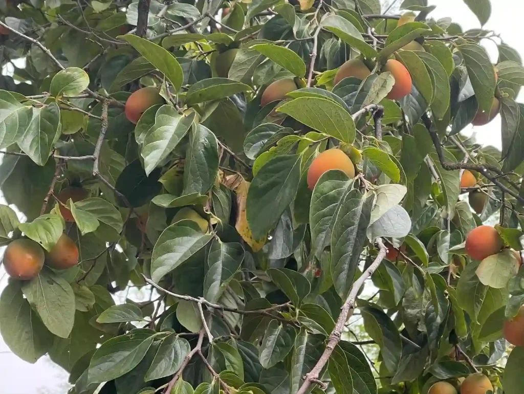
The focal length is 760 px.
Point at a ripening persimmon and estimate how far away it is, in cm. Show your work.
Position in the image: (329, 164)
Opposite edges: (307, 173), (349, 157)
Size in the image = √((349 − 307)² + (173 − 157)²) = 45 px
Physical size ≈ 5.9 cm
Depth = focal length × physical size / size in the image = 760 × 5.9 / 45 = 99.6 cm
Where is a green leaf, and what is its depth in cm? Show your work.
Position in the image: (349, 239)
Opposite edges: (339, 294), (357, 191)
Size in the image = √((357 − 339)² + (294 − 191)²) = 105 px
Physical size ≈ 13.2 cm
Depth = focal length × physical size / size in the image = 760 × 13.2 / 105 = 95.5 cm
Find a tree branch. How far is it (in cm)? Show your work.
Position in the image: (221, 306)
Opposite edges: (142, 276), (295, 323)
Size in the image = √((295 − 142)² + (323 − 276)²) = 160 px
Physical size ≈ 23.1 cm
Depth = focal length × physical size / size in the image = 760 × 23.1 / 160 = 109.7 cm
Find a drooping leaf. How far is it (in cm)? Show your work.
Position in the image: (322, 116)
Opposite edges: (285, 103), (355, 130)
Size in the image = √((355 − 285)² + (130 − 103)²) = 75 px
Physical size ≈ 9.6 cm
Depth = focal length × physical size / size in the image = 760 × 9.6 / 75 = 97.3 cm
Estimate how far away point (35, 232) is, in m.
1.181
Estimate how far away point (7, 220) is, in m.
1.270
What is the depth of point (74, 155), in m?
1.414
